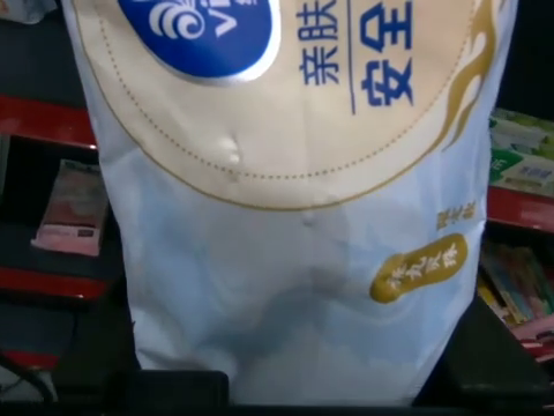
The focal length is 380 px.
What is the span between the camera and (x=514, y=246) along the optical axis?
101.7 cm

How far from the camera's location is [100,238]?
69.4 cm

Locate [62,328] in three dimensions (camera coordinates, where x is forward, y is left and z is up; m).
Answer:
(0.956, 0.575, -0.324)

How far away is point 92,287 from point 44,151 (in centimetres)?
32.2

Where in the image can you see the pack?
[294, 173]

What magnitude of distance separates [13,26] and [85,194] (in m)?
0.383

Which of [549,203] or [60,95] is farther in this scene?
[549,203]

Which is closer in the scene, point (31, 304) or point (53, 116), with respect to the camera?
point (53, 116)

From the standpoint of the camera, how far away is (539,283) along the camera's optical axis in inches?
38.12

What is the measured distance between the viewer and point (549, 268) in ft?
3.395

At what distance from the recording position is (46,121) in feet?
1.171

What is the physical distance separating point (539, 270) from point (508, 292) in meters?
0.156

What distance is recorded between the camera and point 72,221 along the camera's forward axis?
0.689 meters

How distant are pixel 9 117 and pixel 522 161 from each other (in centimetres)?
55.1

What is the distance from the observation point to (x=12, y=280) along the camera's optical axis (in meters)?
0.653

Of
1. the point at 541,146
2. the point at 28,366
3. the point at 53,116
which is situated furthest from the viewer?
the point at 28,366

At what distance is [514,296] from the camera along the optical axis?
913mm

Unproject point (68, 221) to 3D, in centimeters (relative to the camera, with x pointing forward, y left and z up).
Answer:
(68.8, 40.1, -2.6)
